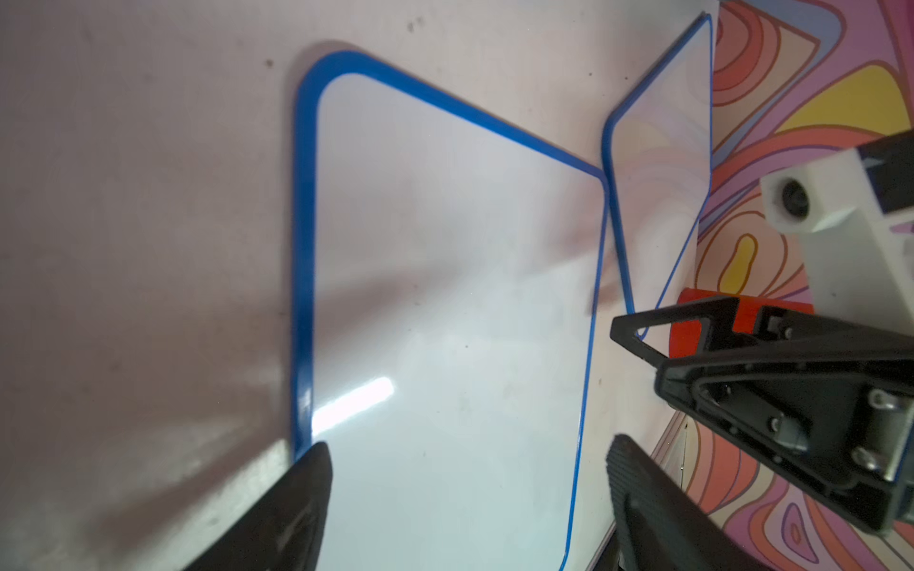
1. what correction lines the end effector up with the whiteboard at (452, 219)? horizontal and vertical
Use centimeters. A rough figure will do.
0 cm to the left; 5 cm up
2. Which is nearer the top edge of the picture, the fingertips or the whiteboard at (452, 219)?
the whiteboard at (452, 219)
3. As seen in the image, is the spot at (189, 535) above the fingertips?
no
